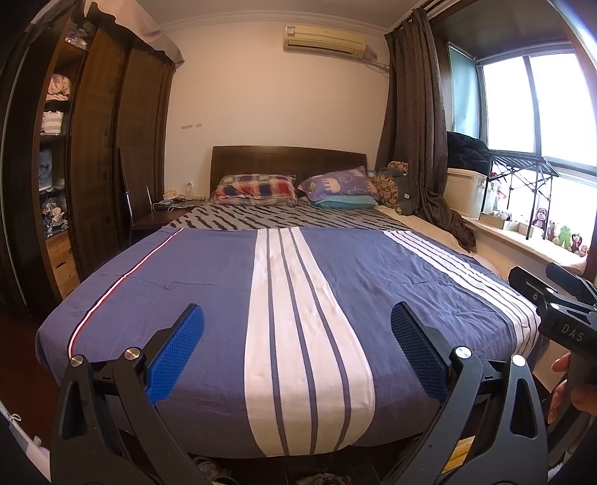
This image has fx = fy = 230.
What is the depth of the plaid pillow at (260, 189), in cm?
179.9
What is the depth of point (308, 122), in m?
2.003
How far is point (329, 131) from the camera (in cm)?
204.6
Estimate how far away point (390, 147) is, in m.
2.033
